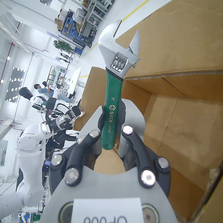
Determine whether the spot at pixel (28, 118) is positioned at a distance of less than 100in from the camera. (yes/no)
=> no
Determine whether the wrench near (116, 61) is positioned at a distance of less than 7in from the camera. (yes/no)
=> yes
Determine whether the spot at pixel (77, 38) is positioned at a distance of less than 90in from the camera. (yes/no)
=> no
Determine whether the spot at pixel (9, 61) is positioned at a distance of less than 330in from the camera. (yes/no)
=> yes
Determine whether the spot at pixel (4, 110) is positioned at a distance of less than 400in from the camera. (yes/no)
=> yes
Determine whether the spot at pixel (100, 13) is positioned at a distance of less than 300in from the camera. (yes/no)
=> yes
